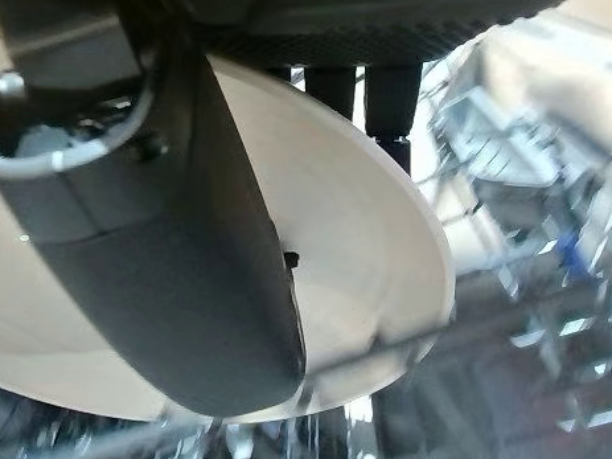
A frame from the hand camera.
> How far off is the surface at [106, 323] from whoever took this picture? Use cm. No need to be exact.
About 7 centimetres.
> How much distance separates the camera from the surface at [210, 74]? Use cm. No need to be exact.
About 6 centimetres.
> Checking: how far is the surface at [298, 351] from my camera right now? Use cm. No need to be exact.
About 10 centimetres.
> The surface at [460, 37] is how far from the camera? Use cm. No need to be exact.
About 7 centimetres.
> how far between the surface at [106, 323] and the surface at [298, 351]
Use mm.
About 45 millimetres.
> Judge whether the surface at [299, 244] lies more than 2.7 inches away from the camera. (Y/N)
Y.
